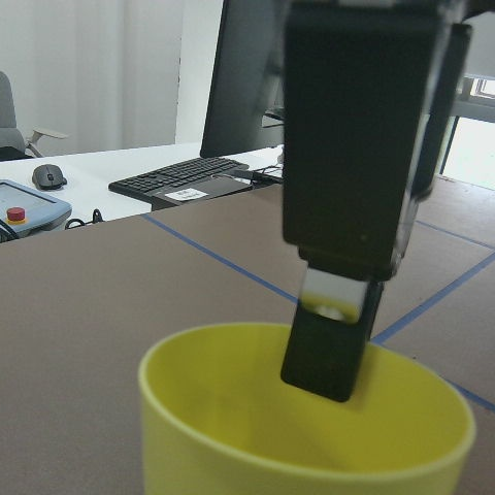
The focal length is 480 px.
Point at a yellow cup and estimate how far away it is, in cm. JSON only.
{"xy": [227, 430], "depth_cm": 16.4}
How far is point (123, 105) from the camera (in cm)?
246.7
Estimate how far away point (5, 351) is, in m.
0.407
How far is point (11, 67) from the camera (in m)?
2.350
